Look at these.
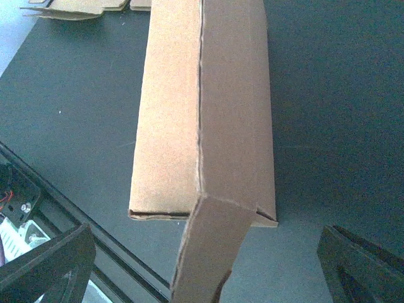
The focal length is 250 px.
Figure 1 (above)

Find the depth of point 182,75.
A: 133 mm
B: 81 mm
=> A
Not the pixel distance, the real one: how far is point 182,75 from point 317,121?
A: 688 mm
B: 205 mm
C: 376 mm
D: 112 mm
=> B
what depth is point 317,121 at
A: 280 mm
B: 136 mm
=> A
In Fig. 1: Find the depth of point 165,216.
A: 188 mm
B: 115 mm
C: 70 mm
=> B
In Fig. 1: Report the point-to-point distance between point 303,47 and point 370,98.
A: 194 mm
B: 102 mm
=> B
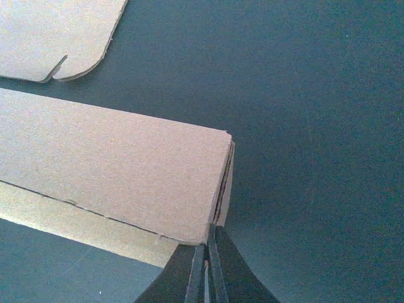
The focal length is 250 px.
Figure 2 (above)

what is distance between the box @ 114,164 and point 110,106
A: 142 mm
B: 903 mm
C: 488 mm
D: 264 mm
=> D
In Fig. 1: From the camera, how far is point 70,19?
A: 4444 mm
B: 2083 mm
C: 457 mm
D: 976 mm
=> C
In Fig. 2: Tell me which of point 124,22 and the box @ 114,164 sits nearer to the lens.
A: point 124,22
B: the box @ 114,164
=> B
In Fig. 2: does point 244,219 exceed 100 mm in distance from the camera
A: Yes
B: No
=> A
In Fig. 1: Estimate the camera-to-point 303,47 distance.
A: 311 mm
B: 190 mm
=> A
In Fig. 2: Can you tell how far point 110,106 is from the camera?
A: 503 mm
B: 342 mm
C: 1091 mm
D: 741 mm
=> B
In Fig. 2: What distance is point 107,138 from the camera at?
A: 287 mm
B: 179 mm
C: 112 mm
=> C
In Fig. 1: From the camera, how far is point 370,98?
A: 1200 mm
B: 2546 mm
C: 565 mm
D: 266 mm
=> D
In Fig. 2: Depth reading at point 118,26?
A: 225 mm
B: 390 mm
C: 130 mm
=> B
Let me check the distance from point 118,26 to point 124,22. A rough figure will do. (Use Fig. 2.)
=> 11 mm
